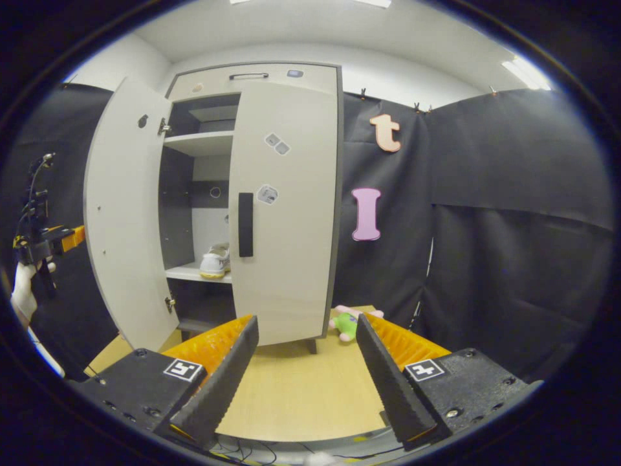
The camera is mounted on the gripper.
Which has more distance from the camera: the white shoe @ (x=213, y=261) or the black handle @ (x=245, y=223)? white shoe
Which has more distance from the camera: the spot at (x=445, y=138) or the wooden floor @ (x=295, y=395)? spot at (x=445, y=138)
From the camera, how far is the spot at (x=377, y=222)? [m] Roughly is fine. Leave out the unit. 1.12
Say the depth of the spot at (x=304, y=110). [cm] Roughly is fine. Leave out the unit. 44
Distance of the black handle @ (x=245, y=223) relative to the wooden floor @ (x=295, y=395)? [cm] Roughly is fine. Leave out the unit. 54
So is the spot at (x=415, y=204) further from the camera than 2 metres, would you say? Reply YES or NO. NO
